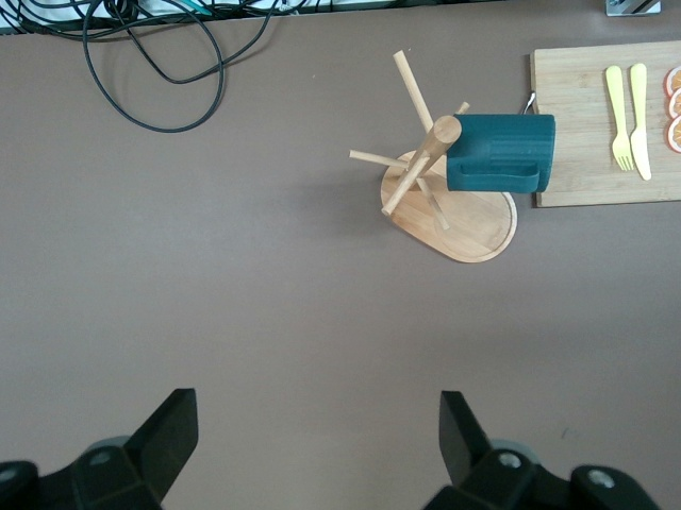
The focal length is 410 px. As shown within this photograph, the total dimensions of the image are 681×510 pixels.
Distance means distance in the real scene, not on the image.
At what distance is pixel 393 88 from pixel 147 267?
0.481 meters

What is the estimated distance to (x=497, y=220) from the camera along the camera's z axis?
63.5cm

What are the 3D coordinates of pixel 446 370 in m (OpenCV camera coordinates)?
(0.162, 0.175, 0.650)

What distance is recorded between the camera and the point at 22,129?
2.148ft

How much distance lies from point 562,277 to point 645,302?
5.34 inches

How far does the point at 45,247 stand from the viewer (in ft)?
2.158

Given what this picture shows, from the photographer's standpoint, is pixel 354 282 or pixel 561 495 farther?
pixel 354 282

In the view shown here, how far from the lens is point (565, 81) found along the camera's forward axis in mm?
621

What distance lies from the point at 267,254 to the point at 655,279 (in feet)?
2.001

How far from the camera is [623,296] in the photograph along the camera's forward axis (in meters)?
0.641

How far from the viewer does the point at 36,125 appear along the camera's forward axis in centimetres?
65.4

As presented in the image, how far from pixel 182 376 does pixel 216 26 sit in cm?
56.0

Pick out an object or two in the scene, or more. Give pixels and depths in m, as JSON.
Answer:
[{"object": "cup", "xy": [500, 149], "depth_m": 0.380}]

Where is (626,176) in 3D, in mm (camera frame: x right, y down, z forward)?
(430, -126, 622)

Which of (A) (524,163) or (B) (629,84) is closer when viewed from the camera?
(A) (524,163)

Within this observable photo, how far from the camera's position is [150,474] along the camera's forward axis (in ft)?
0.386

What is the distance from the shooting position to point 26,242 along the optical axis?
65.8 centimetres
